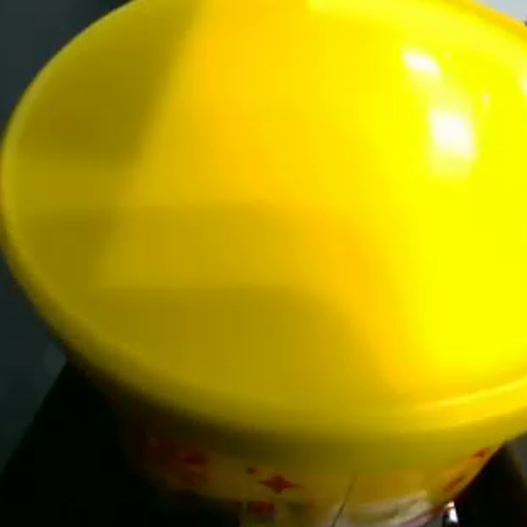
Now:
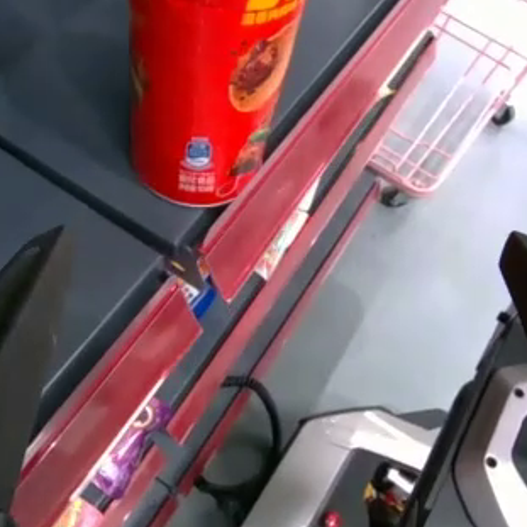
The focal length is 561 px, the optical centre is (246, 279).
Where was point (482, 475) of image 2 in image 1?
out of view
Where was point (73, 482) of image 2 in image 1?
out of view
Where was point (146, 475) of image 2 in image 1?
out of view
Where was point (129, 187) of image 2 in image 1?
out of view
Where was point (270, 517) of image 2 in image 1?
out of view
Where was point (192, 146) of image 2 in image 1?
out of view
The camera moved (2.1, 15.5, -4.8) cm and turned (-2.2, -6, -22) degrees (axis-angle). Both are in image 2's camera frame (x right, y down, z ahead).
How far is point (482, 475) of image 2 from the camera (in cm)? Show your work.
Match in image 1: out of view, so can't triangulate
Depth by eye: about 38.1 cm
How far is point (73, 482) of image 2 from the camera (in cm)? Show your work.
Match in image 1: out of view, so can't triangulate
Depth by eye: about 22.4 cm
